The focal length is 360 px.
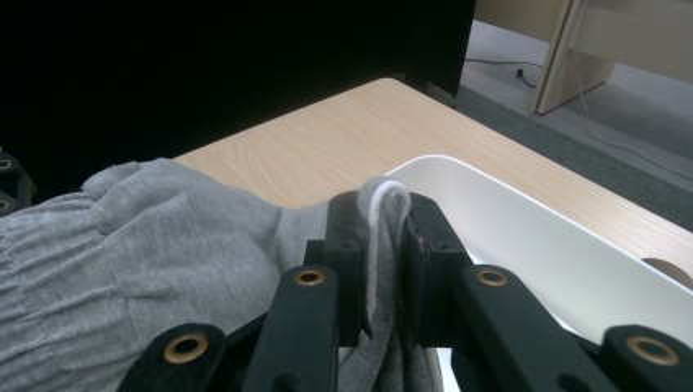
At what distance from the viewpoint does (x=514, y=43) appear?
2.24m

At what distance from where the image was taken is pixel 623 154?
1.46 meters

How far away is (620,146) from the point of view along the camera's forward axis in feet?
4.92

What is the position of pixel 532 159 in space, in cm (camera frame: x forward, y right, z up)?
(50.3, 26.4, 5.2)

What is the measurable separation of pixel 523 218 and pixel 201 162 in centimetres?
45.5

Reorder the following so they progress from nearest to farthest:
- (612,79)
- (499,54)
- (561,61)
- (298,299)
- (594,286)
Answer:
(298,299) < (594,286) < (561,61) < (612,79) < (499,54)

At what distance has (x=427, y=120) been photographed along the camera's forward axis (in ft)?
1.94

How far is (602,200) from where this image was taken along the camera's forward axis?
0.44 m

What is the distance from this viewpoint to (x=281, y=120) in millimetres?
624

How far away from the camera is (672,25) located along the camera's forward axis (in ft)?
3.92

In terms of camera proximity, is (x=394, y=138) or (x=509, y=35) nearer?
(x=394, y=138)

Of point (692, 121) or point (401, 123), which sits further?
point (692, 121)

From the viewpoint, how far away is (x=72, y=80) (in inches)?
27.18

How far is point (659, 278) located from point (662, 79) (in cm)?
220.3

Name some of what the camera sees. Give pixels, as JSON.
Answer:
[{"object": "white cord", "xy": [376, 237]}, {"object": "grey cloth", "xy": [139, 252]}]

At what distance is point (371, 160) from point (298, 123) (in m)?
0.17

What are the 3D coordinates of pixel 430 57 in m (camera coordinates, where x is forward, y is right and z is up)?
(1.548, 0.370, 0.603)

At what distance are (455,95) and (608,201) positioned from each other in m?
1.34
